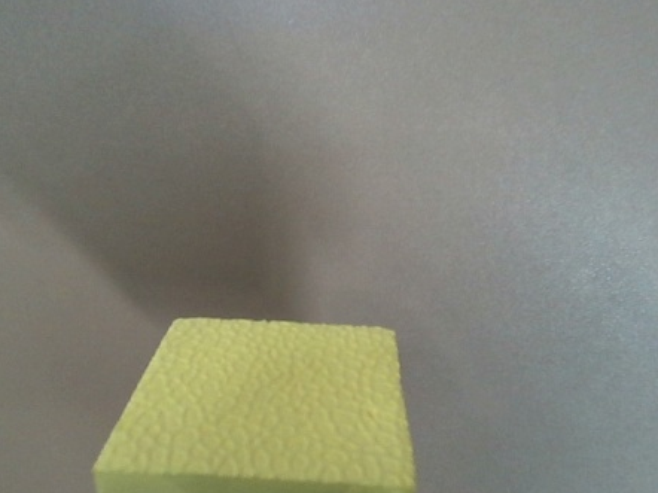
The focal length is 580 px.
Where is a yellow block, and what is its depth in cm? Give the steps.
Position in the image: (255, 475)
Edge pixels: (96, 479), (414, 479)
Apparent size = 414 − 96 = 318 px
Actual size ≈ 5.8 cm
Distance = focal length × actual size / apparent size = 580 × 5.8 / 318 = 10.6 cm
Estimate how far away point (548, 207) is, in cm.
20.8
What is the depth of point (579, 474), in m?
0.25
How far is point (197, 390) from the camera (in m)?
0.13
